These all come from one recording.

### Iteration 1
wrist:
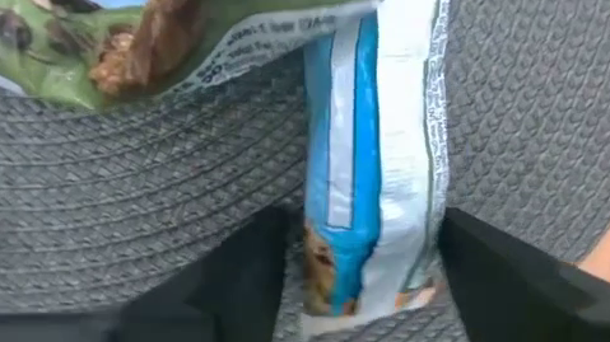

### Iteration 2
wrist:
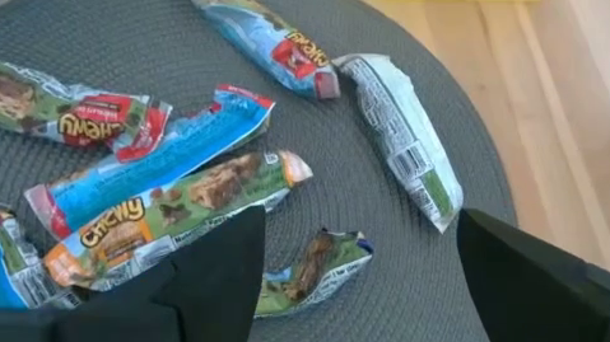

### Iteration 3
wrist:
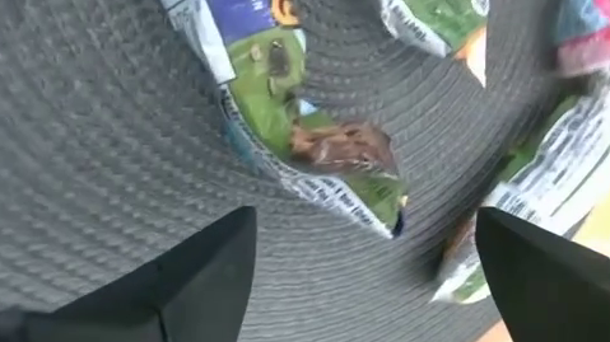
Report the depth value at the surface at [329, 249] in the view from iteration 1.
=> Roughly 0.090m
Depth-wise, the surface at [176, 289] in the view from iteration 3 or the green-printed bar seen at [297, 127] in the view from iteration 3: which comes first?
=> The surface at [176, 289] in the view from iteration 3
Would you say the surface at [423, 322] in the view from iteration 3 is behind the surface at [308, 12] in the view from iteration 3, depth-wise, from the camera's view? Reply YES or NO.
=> YES
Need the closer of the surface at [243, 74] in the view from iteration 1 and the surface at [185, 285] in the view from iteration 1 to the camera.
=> The surface at [185, 285] in the view from iteration 1
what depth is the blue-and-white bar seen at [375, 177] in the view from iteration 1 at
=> Roughly 0.086m
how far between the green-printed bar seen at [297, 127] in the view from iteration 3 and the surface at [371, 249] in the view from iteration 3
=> Roughly 0.080m
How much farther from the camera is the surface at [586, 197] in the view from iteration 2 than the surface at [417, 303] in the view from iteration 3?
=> 0.097m
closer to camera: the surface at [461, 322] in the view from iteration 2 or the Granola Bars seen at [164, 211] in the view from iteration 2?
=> The Granola Bars seen at [164, 211] in the view from iteration 2
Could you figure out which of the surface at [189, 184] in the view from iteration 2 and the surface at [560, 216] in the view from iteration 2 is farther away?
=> The surface at [560, 216] in the view from iteration 2
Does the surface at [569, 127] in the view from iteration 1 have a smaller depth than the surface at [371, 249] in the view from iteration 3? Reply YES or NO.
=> YES
